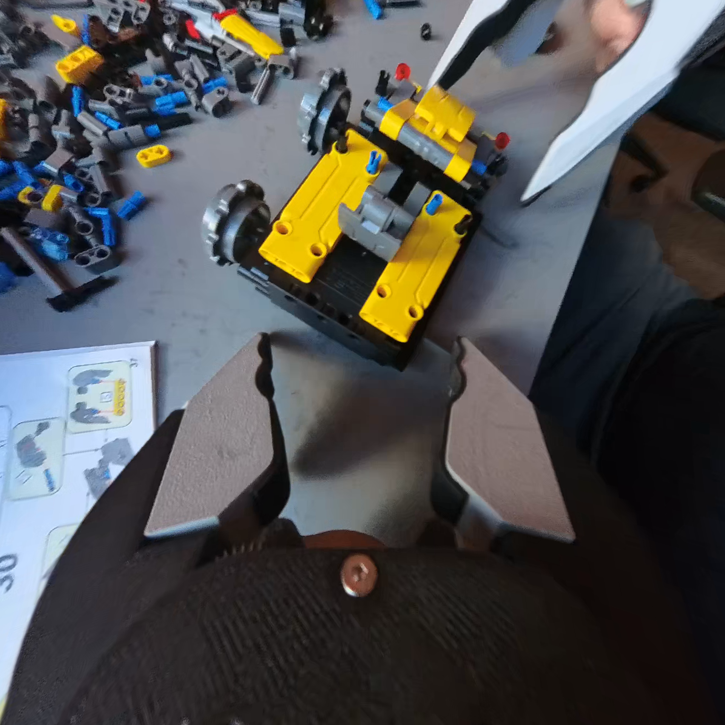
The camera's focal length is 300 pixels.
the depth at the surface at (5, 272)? ~13.6cm.
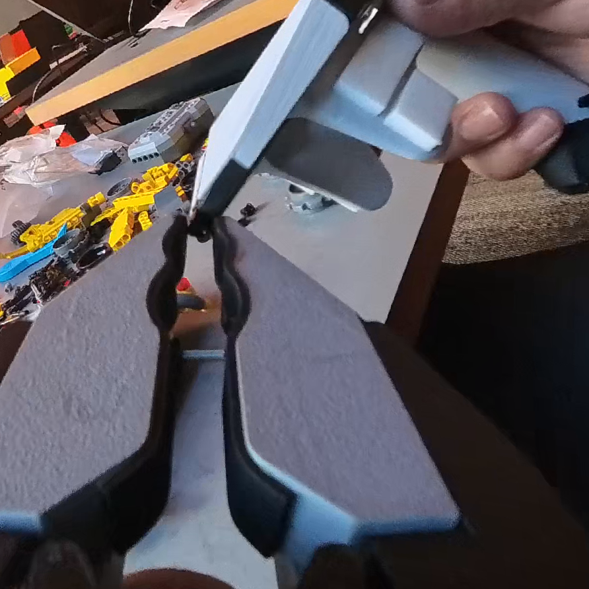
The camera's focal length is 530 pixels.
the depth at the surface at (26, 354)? ~8.2cm.
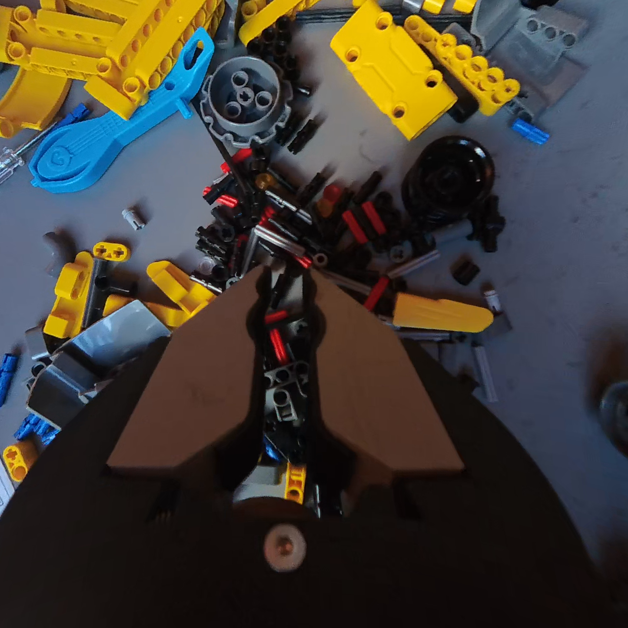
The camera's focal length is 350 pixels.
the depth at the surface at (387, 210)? ~15.2cm.
